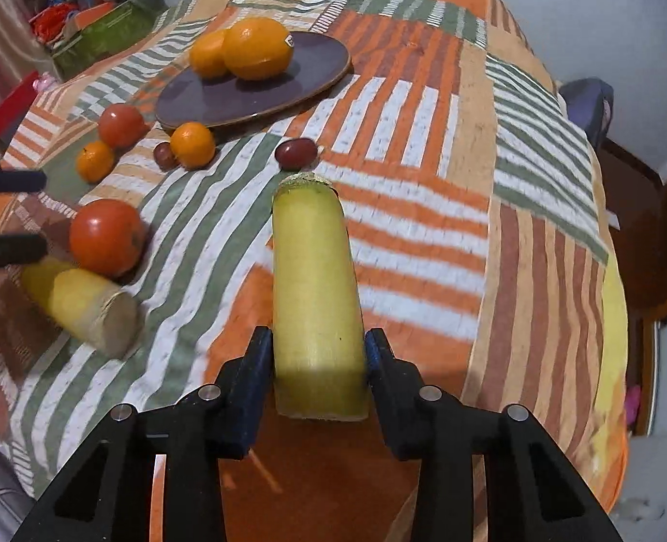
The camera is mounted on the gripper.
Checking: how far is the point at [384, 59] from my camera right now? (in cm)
23.9 centimeters
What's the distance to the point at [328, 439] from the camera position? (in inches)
4.6 inches
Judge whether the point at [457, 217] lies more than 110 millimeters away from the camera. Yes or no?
yes
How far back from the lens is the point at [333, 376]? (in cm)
9.9 centimeters
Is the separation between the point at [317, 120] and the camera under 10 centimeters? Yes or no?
no
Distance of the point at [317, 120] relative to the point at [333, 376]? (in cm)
17.6 centimeters
